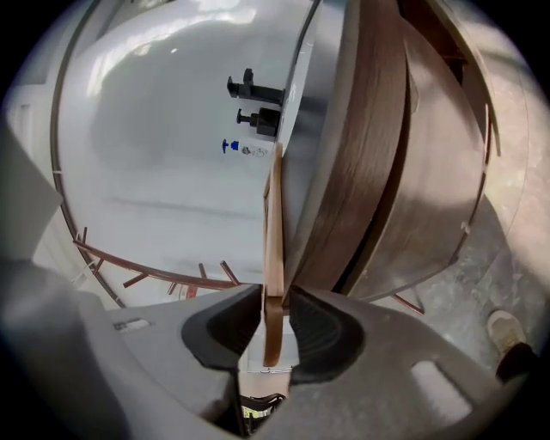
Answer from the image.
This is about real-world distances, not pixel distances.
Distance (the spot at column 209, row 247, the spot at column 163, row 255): 360mm
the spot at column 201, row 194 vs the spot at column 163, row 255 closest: the spot at column 201, row 194
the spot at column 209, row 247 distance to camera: 658mm
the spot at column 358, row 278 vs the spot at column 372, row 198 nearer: the spot at column 372, row 198
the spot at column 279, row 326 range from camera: 87mm
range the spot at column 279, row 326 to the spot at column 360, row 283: 99mm
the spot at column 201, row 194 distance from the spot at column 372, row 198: 602mm
